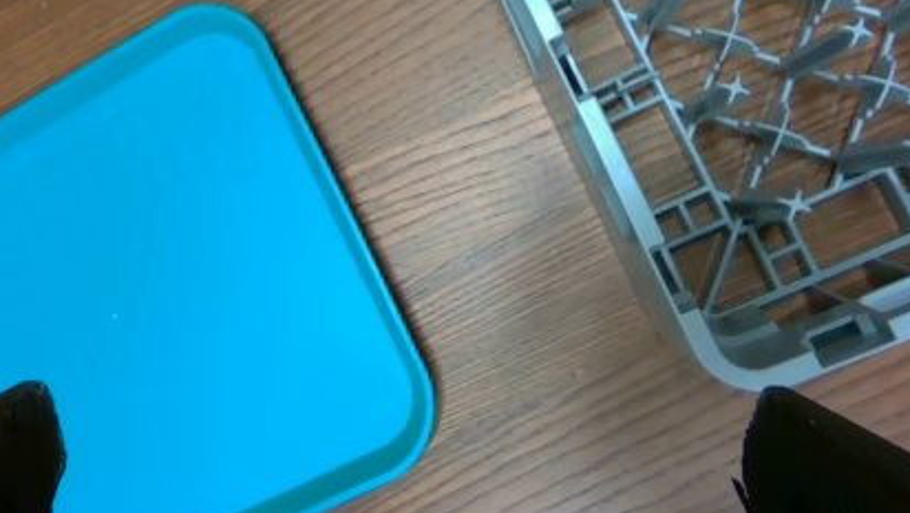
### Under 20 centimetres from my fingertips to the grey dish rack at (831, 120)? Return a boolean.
false

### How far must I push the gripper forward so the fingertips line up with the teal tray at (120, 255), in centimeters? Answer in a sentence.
I'd say 31.5 centimetres.

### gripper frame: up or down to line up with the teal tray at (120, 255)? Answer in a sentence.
You'd move down.

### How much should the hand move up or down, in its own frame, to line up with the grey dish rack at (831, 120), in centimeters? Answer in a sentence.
You'd move 6.2 centimetres down.

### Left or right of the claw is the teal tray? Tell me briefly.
Left, no doubt.

